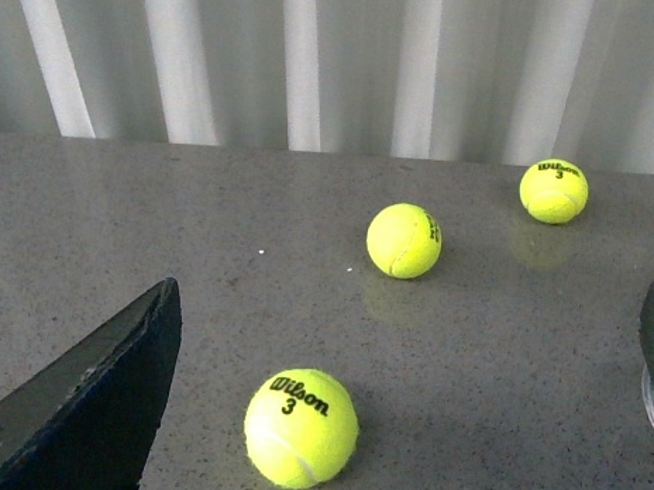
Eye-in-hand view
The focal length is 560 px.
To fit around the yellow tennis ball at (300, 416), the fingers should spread 6.8 centimetres.
